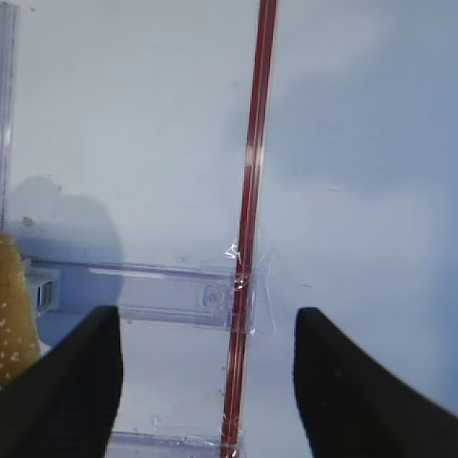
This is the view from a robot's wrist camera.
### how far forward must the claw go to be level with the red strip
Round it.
Along the gripper's pointing direction, the red strip lies ahead of the fingertips by 17 centimetres.

